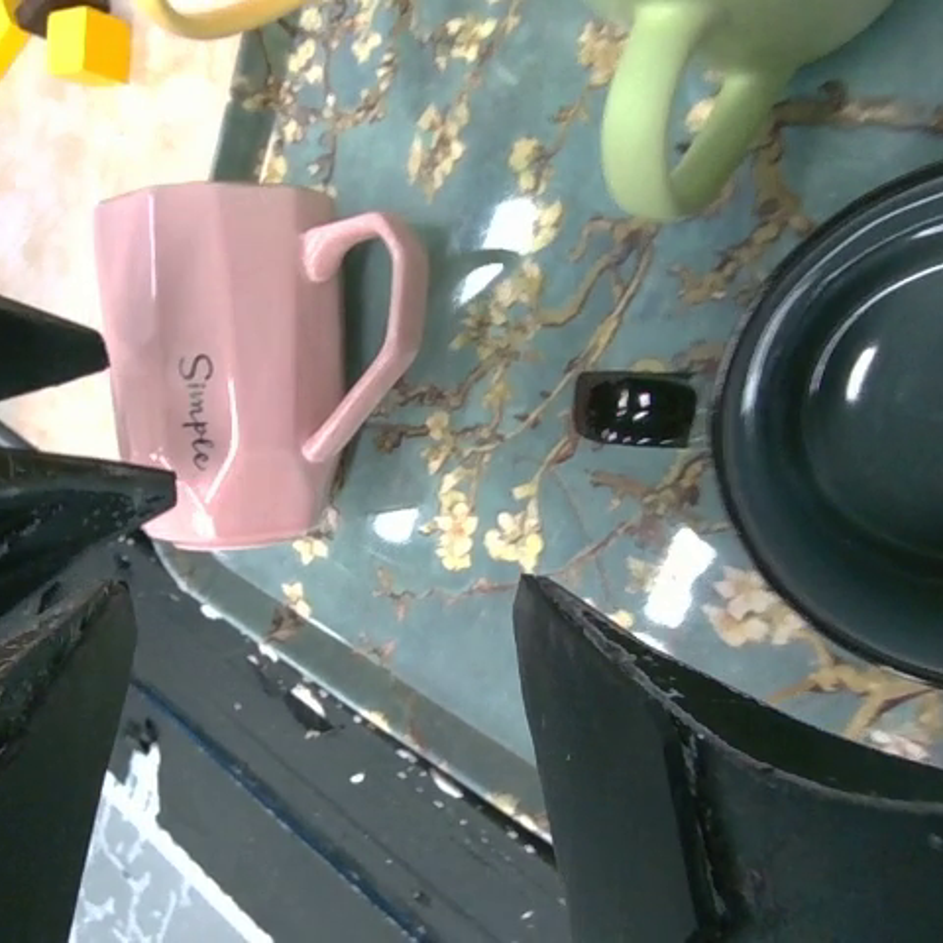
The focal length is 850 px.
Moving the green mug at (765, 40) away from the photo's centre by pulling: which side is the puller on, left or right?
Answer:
Right
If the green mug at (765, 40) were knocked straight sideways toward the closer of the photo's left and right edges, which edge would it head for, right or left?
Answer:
Right
